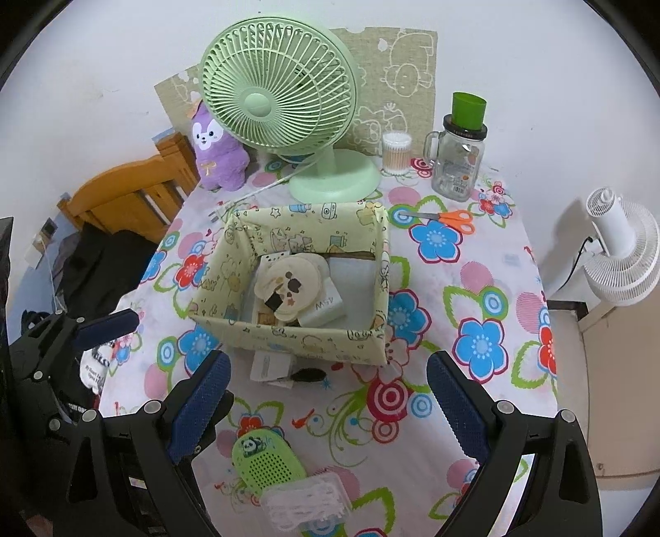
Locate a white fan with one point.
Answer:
(619, 256)

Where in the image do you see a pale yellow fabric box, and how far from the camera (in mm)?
(289, 335), 209 mm

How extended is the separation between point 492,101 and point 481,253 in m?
0.318

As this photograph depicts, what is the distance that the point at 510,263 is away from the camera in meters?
0.314

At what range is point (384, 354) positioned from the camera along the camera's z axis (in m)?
0.229

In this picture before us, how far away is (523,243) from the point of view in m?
0.328

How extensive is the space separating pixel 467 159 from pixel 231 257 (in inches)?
14.59

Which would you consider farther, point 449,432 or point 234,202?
point 234,202

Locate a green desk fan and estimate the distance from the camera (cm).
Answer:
(281, 95), 22.0 cm

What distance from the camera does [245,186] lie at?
1.643 feet

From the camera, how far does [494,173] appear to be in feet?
1.385

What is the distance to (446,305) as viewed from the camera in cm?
30.0

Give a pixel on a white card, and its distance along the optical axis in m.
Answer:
[270, 366], 0.271 m

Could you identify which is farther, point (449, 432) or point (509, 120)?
point (509, 120)

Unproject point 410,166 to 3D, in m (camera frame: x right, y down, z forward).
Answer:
(0.167, -0.236, 0.460)

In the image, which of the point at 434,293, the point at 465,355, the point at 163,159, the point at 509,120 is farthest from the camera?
the point at 163,159

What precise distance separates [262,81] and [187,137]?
0.422 meters

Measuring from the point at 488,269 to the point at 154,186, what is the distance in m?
0.840

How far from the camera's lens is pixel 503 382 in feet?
0.771

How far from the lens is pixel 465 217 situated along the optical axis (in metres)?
0.371

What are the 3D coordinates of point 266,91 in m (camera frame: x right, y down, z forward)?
(-0.068, -0.210, 0.215)

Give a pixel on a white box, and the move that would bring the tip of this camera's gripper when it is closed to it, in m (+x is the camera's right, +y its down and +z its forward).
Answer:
(324, 308), offset (-0.005, -0.008, 0.155)

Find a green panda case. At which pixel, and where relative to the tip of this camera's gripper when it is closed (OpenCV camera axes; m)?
(264, 461), offset (-0.072, 0.163, 0.098)
